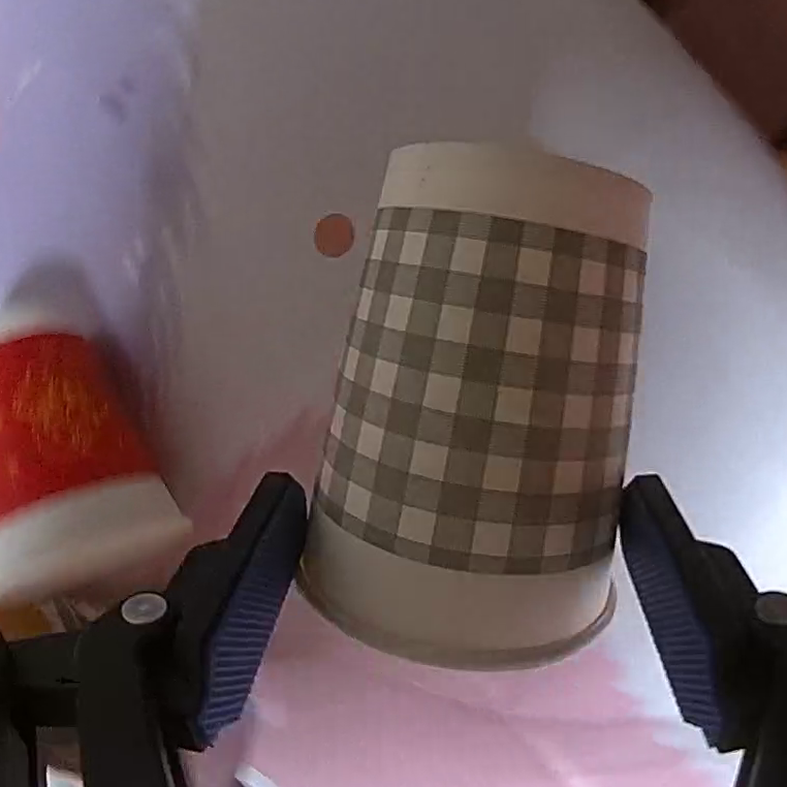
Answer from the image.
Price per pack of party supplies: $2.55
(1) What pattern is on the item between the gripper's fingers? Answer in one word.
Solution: Checked
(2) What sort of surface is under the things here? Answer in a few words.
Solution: A white, pink and lilac surface
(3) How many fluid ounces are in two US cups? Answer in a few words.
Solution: 16 US fluid ounces
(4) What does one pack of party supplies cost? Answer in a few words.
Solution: $2.55 per pack
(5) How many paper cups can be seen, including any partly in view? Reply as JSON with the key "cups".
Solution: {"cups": 2}
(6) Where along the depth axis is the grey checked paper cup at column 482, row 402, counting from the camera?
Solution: Approximately 3.6 in.
